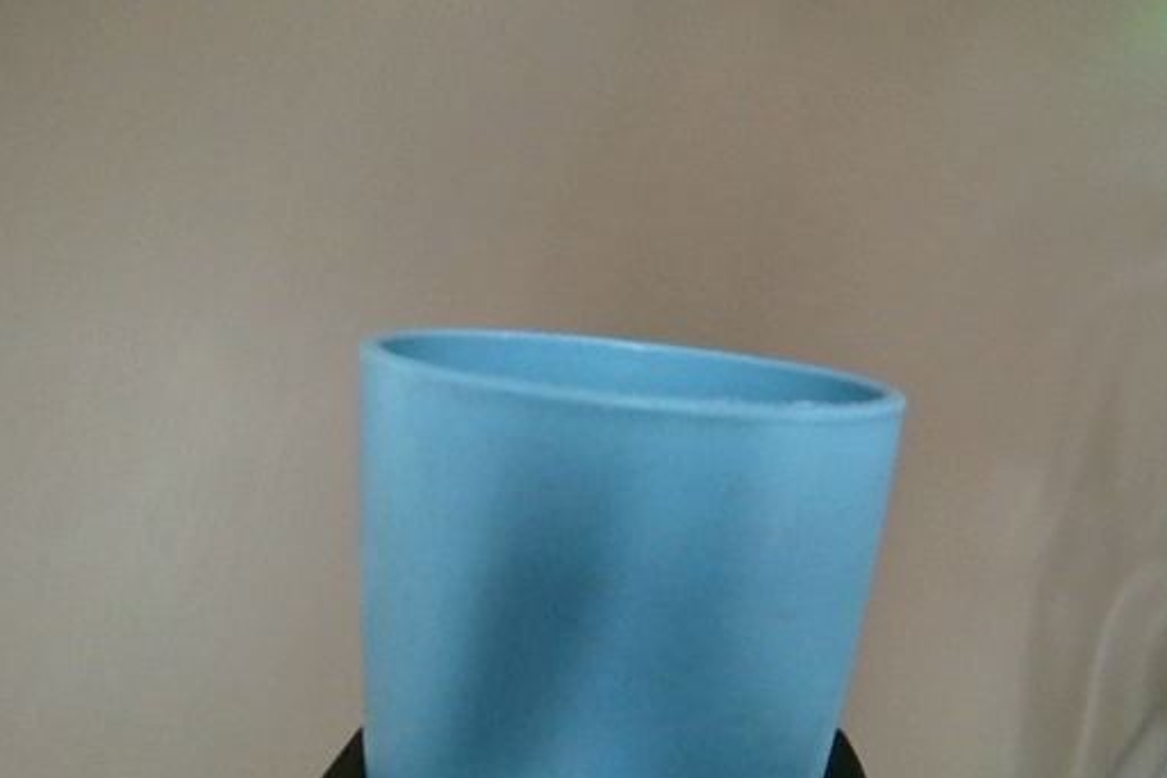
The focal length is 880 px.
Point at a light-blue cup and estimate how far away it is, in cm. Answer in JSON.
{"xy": [617, 647], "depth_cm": 9.3}
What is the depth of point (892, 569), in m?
0.63
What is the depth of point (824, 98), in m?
0.63
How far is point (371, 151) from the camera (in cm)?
52.4
